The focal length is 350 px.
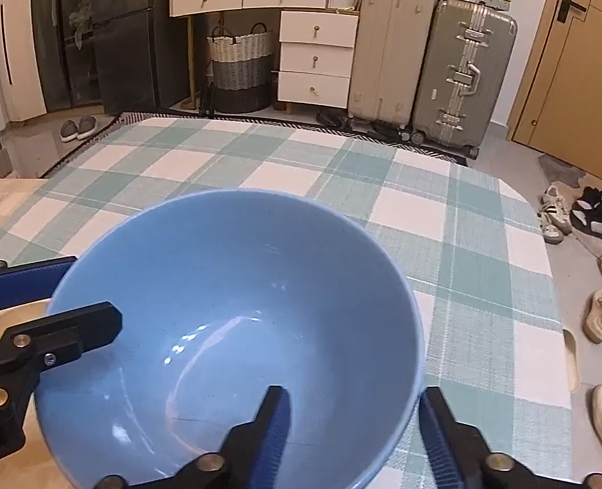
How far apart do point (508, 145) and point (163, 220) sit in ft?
7.85

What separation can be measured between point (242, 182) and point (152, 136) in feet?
0.87

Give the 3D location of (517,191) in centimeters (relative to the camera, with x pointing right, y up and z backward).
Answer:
(107.6, 31.8, -153.0)

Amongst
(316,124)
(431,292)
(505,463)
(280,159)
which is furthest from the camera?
(316,124)

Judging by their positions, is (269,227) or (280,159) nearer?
(269,227)

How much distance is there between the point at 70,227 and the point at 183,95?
2199 mm

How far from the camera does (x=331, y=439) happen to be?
0.16 meters

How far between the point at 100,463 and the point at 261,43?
2.12 m

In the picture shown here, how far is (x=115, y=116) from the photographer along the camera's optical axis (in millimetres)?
2171

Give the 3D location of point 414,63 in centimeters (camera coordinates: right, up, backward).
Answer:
(52.2, 94.2, -154.7)

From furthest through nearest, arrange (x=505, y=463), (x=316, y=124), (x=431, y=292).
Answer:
(x=316, y=124) > (x=431, y=292) > (x=505, y=463)

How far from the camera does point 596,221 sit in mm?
1275

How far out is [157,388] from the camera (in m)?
0.20

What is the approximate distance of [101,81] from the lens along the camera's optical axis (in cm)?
211.6

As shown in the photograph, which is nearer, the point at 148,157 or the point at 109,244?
the point at 109,244

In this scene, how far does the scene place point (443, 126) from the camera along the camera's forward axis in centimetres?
168.7

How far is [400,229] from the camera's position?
1.270 ft

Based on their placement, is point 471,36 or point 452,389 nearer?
point 452,389

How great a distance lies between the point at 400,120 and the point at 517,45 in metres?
1.05

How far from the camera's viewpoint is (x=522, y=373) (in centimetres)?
24.7

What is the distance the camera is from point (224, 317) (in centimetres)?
23.1

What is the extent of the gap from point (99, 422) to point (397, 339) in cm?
16.7

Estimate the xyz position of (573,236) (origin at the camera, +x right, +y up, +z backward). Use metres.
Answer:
(1.239, 0.096, -1.271)
